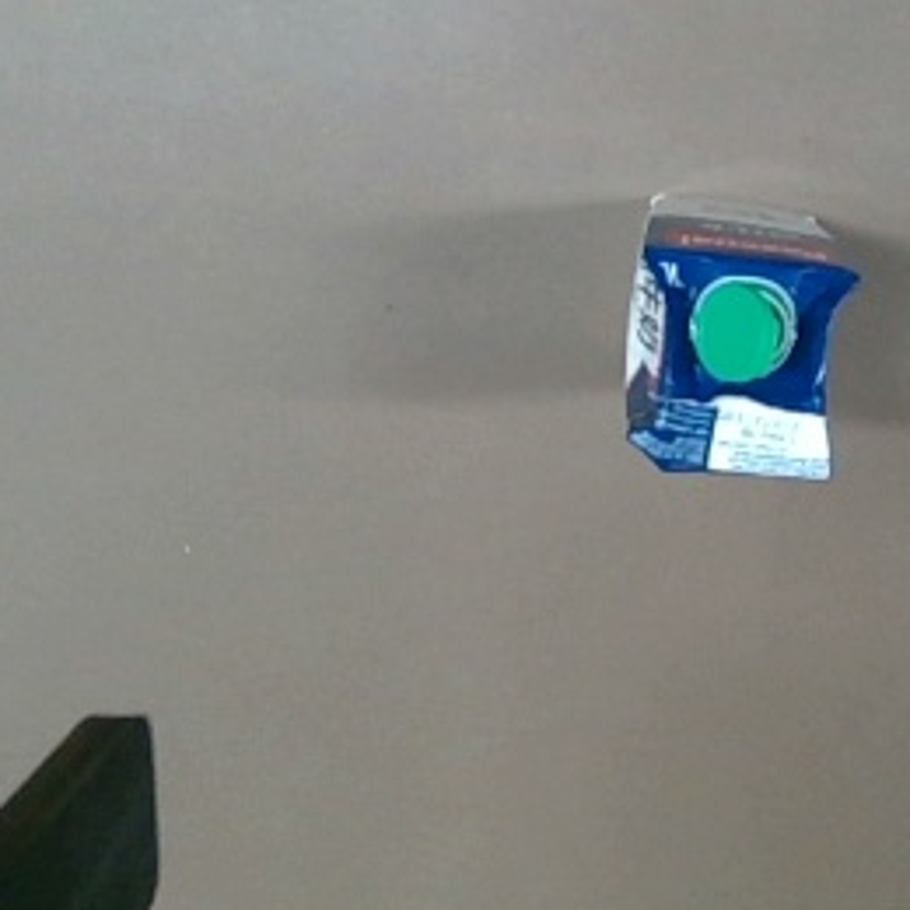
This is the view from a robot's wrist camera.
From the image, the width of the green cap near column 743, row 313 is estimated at 3.3 centimeters.
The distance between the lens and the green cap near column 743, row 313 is 42.4 centimeters.
